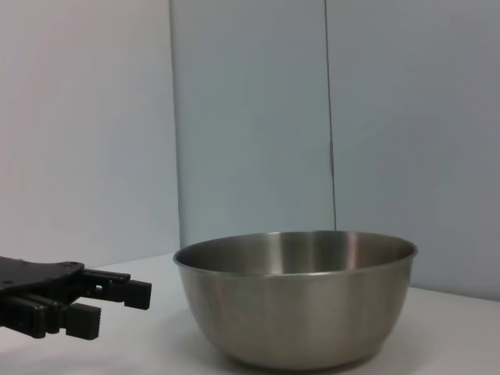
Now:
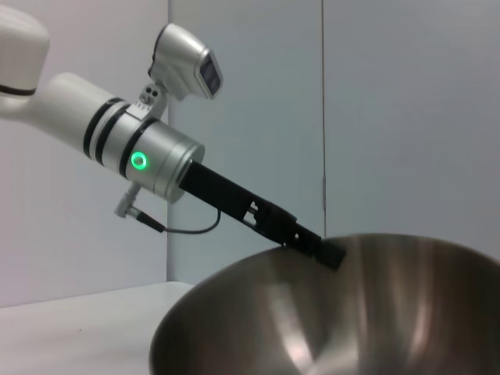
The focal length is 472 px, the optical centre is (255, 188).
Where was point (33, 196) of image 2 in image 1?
[47, 172]
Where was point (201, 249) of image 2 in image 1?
[212, 218]
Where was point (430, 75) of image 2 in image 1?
[433, 34]
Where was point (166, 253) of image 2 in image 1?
[178, 224]
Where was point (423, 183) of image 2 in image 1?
[429, 141]
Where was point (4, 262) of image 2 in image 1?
[24, 237]
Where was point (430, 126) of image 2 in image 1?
[435, 85]
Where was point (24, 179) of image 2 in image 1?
[38, 156]
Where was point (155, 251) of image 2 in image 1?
[168, 223]
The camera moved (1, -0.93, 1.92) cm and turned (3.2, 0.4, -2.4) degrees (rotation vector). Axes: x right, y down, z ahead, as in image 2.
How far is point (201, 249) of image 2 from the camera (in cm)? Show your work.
Same point in image 1: (212, 218)
Lens distortion: small
With the camera's turn undone = (212, 218) rotated by (-3.2, -0.4, 2.4) degrees = (207, 243)
Disparity in x = 207 − 201 = 6 px, too small to triangulate
Estimated depth ≈ 89.6 cm
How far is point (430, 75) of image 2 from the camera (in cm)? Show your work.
Same point in image 1: (433, 34)
Lens distortion: small
With the camera's turn undone = (433, 34) rotated by (-3.2, -0.4, 2.4) degrees = (432, 70)
Disparity in y = 70 − 75 = -5 px, too small to triangulate
Estimated depth ≈ 57.7 cm
